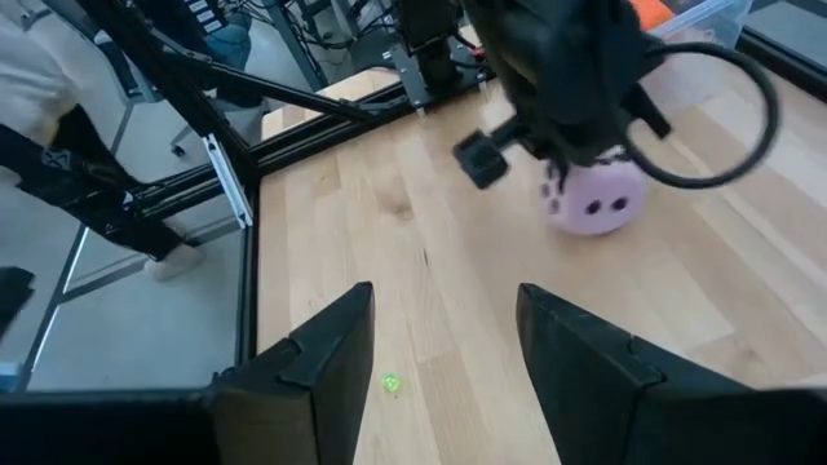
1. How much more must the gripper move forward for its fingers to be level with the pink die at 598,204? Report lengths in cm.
30.9 cm
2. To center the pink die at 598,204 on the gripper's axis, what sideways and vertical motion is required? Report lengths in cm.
17.8 cm right and 6.9 cm down
